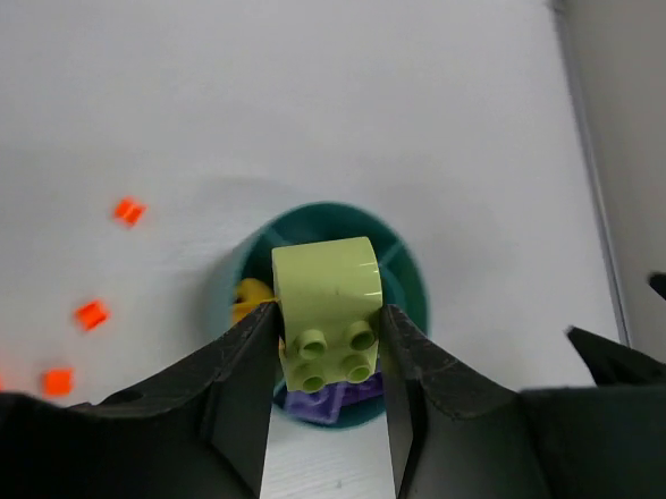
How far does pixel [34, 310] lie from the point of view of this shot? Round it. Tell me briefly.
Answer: That's 29 cm.
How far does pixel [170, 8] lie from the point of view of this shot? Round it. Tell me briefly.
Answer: That's 37 cm.
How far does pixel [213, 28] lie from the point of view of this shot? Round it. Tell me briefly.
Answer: That's 39 cm.
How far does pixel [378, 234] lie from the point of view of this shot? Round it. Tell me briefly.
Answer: That's 32 cm.
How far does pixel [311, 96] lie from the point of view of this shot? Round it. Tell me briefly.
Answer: That's 42 cm.
